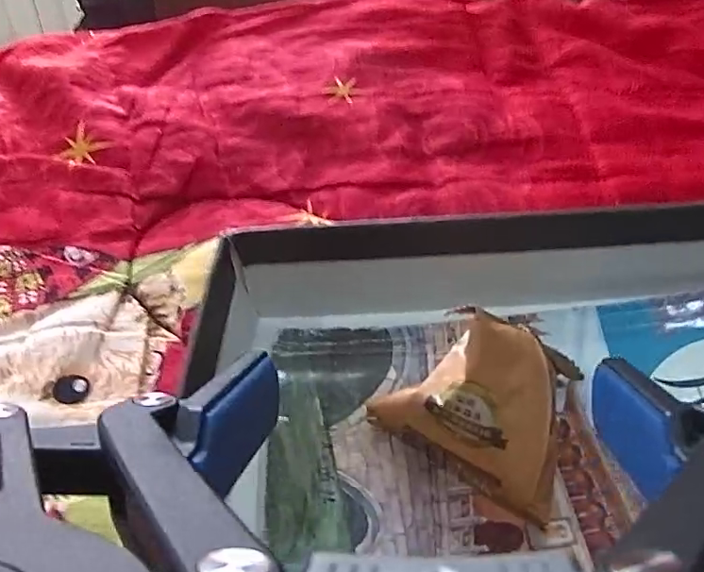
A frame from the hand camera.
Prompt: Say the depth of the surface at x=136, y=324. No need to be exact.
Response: Approx. 25 cm

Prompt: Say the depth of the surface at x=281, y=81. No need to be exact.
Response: Approx. 35 cm

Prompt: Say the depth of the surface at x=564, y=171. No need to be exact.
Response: Approx. 28 cm

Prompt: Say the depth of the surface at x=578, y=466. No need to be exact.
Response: Approx. 19 cm

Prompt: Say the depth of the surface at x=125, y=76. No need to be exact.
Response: Approx. 37 cm

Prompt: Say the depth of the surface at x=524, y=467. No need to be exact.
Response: Approx. 17 cm

